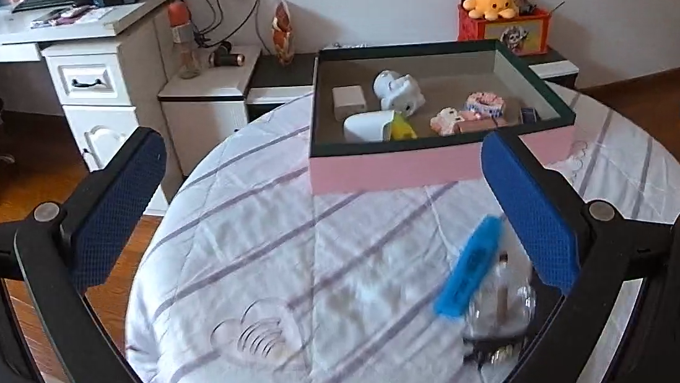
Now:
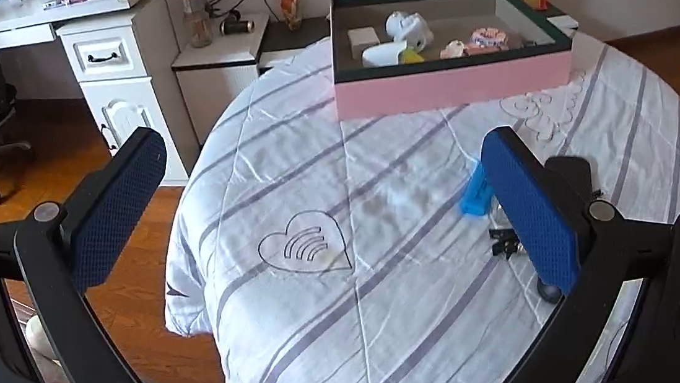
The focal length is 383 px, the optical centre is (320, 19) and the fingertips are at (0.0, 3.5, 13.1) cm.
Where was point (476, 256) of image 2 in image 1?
[445, 364]
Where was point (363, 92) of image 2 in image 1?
[342, 166]
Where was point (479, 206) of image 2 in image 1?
[455, 308]
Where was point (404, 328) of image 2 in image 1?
out of view
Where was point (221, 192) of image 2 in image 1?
[179, 267]
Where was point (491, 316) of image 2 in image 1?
out of view
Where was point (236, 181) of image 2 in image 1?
[195, 257]
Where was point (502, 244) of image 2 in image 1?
[475, 354]
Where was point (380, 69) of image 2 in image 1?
[361, 146]
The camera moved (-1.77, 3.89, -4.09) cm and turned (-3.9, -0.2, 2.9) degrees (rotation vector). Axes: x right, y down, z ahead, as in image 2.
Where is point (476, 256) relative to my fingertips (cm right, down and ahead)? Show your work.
Match in image 1: (445, 364)
Lens distortion: too large to triangulate
Depth by eye ≈ 21.3 cm
Right of the camera ≈ 10.9 cm
Down from the camera ≈ 16.6 cm
Offset = (right, down, depth) - fingertips = (10.9, 16.6, 21.3) - (0.0, 3.5, 13.1) = (10.9, 13.1, 8.2) cm
Is that point where the fingertips would close? no
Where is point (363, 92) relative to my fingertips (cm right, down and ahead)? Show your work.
Match in image 1: (342, 166)
Lens distortion: too large to triangulate
Depth by eye ≈ 38.6 cm
Right of the camera ≈ 4.4 cm
Down from the camera ≈ 7.5 cm
Offset = (right, down, depth) - fingertips = (4.4, 7.5, 38.6) - (0.0, 3.5, 13.1) = (4.4, 4.0, 25.5) cm
Is that point where the fingertips would close? no
